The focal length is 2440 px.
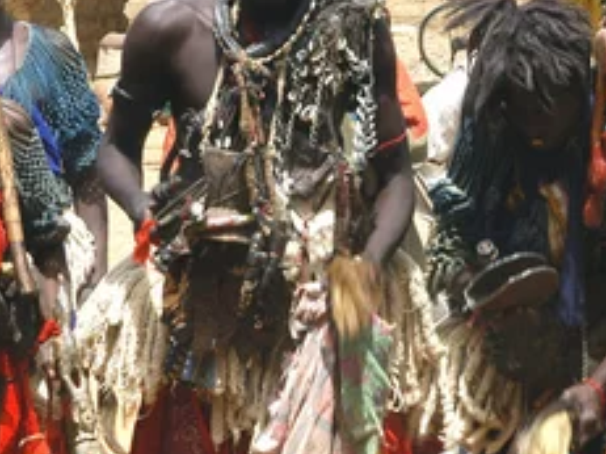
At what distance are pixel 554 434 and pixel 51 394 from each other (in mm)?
1283

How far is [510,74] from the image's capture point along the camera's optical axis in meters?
6.01

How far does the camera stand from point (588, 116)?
6.09 m

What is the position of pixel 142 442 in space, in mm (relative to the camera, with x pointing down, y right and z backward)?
(555, -412, -6279)

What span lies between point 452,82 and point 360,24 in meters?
2.54

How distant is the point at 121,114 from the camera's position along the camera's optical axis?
20.9ft

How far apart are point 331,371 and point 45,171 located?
3.05ft

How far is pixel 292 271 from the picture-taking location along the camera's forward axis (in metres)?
5.97

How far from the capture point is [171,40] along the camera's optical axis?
6242 mm

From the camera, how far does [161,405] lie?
6210 mm

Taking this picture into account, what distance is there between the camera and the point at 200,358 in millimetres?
6086

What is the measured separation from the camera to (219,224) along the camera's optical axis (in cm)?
598

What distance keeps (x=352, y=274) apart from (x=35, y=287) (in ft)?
2.56

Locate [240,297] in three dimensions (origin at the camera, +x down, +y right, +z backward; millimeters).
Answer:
(176, -156, -6045)

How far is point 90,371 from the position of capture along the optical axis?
632 centimetres

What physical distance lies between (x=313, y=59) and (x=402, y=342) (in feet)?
2.48

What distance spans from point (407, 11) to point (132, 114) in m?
20.7

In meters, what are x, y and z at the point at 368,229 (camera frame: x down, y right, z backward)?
(0.01, 0.16, -6.10)
